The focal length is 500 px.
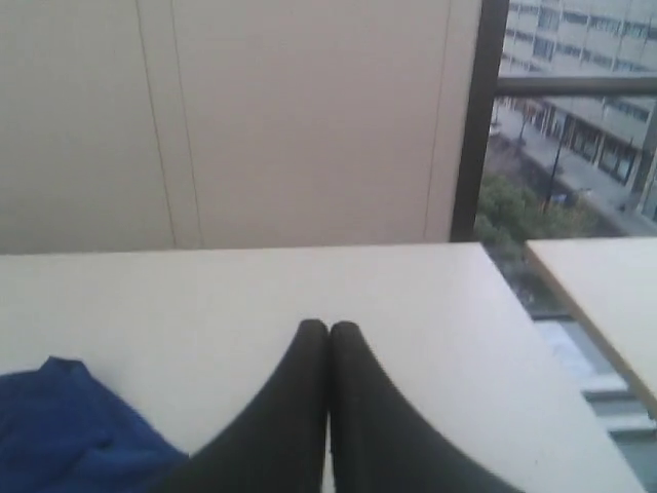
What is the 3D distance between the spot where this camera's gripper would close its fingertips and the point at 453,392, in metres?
0.418

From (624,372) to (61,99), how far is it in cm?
81.2

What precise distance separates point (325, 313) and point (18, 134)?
54.3 cm

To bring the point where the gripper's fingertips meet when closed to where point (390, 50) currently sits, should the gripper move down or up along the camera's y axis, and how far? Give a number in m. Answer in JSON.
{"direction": "up", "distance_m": 0.291}

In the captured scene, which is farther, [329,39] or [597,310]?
[329,39]

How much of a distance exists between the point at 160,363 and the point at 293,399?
19.55 inches

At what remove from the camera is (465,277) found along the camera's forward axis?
0.681 m

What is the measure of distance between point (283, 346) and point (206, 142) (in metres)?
0.375

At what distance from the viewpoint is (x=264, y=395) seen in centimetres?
8.3

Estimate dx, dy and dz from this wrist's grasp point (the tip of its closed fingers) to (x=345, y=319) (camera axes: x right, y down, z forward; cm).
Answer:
(2.2, 7.8, 47.8)

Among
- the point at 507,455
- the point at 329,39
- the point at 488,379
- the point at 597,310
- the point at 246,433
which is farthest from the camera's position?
the point at 329,39

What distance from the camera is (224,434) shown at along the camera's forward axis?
0.072 m

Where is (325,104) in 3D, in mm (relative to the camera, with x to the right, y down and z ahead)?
(-2, -187, 775)

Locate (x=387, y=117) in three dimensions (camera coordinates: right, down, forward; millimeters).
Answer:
(94, -170, 792)

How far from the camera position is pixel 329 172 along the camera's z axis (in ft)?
2.705

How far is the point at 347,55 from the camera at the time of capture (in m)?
0.747

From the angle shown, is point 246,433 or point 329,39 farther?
point 329,39

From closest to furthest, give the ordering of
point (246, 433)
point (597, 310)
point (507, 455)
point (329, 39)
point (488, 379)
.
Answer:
point (246, 433)
point (507, 455)
point (488, 379)
point (597, 310)
point (329, 39)

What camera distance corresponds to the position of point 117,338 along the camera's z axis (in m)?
0.569

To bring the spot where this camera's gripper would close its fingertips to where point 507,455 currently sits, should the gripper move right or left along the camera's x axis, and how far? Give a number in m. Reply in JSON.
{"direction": "right", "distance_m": 0.154}

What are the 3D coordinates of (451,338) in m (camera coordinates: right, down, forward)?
(0.139, 0.125, 0.569)

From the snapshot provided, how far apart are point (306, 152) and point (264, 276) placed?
0.230 meters

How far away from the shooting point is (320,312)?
2.001 feet

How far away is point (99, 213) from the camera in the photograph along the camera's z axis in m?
0.829

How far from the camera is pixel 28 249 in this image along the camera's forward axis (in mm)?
851

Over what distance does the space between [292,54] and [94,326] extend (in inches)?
17.75
